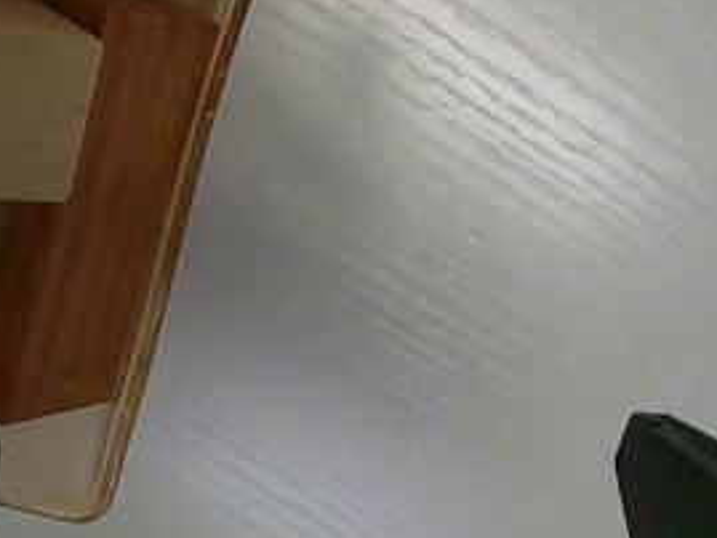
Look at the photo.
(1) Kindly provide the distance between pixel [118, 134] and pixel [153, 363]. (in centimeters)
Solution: The distance is about 7.5 cm.
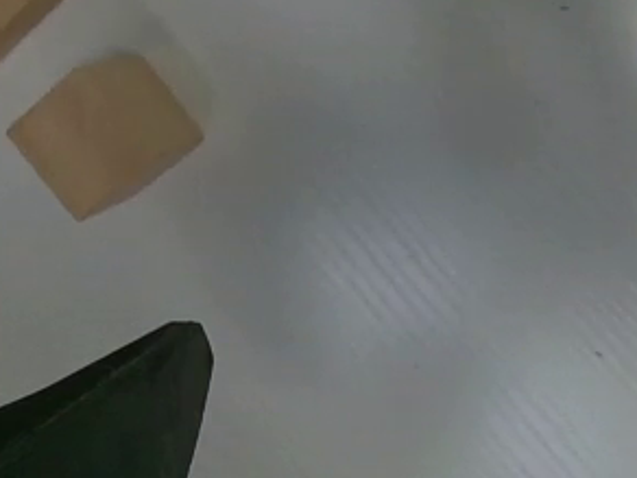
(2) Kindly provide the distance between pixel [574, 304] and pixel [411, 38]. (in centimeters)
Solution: The distance is about 8.5 cm.
